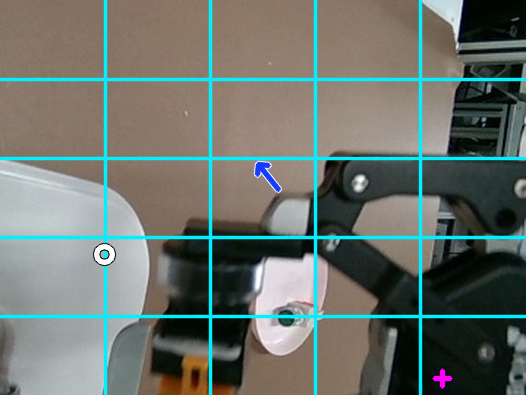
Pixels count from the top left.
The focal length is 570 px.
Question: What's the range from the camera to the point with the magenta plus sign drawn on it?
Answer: 16.1 cm.

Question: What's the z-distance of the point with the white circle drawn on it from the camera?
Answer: 34.9 cm.

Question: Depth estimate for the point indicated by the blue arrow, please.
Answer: 73.3 cm.

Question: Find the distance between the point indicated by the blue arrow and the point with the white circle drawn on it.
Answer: 40.3 cm.

